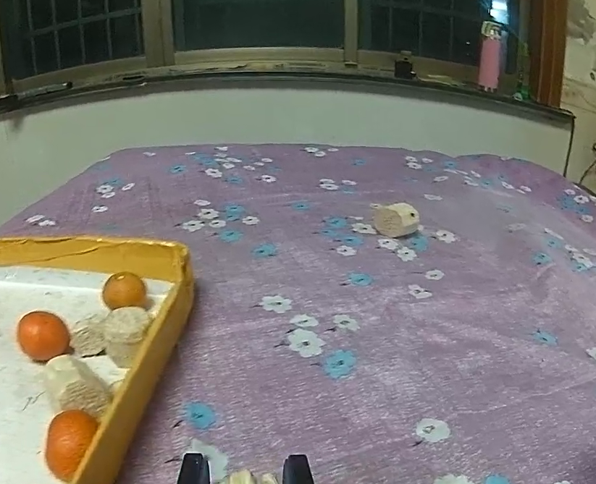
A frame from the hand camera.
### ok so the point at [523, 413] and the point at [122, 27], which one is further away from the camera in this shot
The point at [122, 27].

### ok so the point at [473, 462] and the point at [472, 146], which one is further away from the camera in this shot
The point at [472, 146].

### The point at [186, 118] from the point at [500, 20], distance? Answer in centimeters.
113 cm.

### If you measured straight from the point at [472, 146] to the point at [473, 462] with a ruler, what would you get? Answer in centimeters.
134 cm.

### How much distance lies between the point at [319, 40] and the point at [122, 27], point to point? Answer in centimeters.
69 cm.

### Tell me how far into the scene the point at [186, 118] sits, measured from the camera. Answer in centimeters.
136 cm.

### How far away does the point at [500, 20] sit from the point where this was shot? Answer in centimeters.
133 cm.

